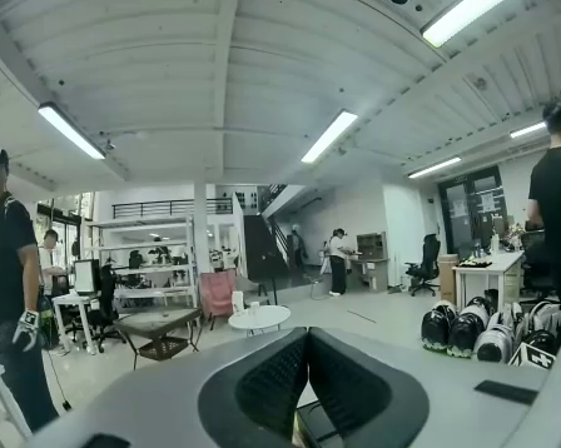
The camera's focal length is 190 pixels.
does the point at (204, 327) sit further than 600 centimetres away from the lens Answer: no
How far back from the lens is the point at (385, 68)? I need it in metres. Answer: ~1.491 metres
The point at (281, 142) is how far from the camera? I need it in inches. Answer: ~120.9 inches
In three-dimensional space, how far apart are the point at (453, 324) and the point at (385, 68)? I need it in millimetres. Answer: ~2663 millimetres
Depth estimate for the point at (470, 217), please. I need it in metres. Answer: ~3.668 metres
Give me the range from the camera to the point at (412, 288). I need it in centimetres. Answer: ~332.5 centimetres
